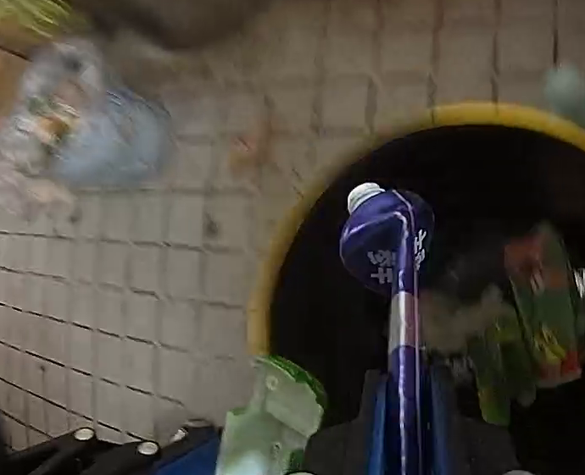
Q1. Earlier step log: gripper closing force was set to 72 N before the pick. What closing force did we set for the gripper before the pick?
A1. The gripper closing force was set to 72 N.

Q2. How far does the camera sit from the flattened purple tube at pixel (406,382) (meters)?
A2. 0.111m

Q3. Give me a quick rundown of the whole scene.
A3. A gripper is holding a purple package with a white cap over a dark round bin with a yellow rim. There's some colourful packaging inside the bin, and the floor around it is tiled. A blurry clear or bluish plastic bag with something in it sits at the upper left.

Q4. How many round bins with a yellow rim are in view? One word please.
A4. One.

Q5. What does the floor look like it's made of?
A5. It looks like light-coloured tiles, ceramic or stone, with dark joints.

